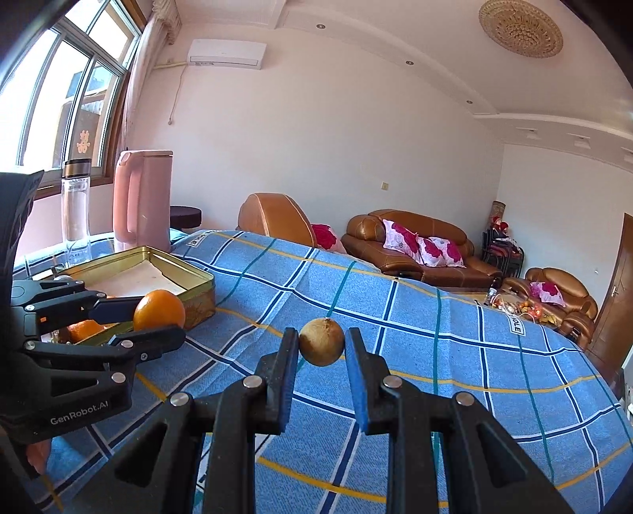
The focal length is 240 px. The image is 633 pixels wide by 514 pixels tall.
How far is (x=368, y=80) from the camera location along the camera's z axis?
2.153 meters

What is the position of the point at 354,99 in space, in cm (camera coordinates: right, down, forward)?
(39.5, -196.0, 221.8)

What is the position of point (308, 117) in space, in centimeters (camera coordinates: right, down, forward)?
(-11.5, -162.9, 218.4)

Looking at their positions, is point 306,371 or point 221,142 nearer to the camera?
point 306,371

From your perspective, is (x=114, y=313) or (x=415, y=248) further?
(x=415, y=248)

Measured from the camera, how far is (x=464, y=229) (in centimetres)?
336.9

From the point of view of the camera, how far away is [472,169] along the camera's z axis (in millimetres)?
3038

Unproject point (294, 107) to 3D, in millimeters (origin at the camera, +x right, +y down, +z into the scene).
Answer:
(-258, -1713, 2100)

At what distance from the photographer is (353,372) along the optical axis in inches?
3.59

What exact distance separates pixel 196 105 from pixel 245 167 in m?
0.895

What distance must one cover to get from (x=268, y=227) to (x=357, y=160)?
69.96 inches

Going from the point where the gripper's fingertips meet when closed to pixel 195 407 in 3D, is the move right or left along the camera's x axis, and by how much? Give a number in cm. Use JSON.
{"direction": "left", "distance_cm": 4.3}

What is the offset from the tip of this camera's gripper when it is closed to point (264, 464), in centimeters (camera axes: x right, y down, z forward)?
(-4.1, 10.3, 0.2)

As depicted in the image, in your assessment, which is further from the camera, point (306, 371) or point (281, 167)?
point (281, 167)

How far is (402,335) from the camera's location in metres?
0.309

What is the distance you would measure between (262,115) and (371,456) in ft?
8.665

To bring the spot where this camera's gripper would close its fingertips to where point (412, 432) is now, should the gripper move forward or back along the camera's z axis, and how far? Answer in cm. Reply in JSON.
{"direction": "back", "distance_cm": 7.7}

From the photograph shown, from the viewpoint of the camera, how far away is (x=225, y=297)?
0.349 m

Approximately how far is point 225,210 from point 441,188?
9.303 ft

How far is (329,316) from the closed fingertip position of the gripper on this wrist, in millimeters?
204

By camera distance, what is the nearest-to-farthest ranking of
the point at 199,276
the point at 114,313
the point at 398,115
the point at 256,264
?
the point at 114,313, the point at 199,276, the point at 256,264, the point at 398,115

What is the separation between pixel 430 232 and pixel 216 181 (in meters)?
2.533

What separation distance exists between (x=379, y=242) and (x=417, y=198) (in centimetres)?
106.0

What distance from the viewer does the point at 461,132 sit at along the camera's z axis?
2751mm

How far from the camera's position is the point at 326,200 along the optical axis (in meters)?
2.607

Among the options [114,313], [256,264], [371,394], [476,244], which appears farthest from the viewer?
[476,244]

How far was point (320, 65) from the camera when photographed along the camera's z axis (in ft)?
6.371
